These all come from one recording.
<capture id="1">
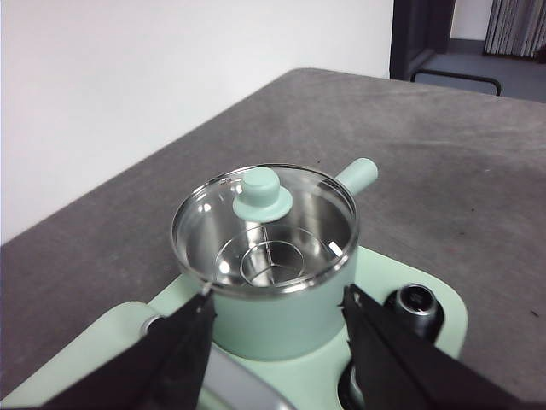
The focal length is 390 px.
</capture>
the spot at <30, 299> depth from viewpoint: 468 millimetres
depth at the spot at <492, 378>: 349 millimetres
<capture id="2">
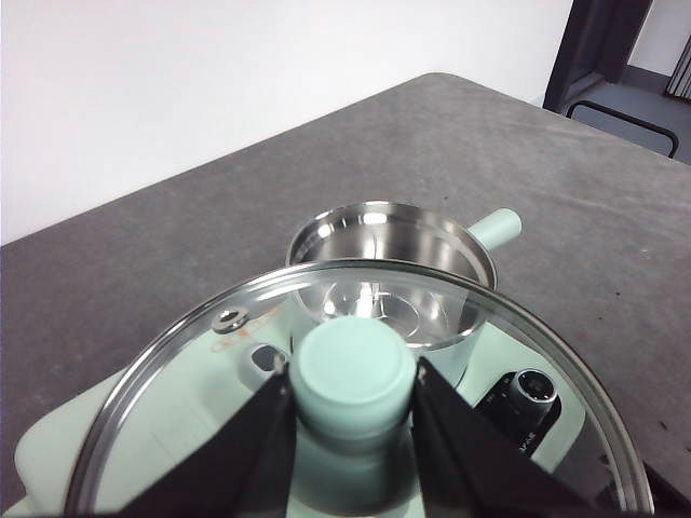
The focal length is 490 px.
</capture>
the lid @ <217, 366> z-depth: 163 millimetres
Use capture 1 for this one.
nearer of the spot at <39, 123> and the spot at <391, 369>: the spot at <391, 369>
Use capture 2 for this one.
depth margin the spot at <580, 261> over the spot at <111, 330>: 121 millimetres
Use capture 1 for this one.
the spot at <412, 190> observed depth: 567 millimetres
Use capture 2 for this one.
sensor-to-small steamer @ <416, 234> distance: 429 millimetres
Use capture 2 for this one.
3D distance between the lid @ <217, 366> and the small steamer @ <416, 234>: 289 millimetres
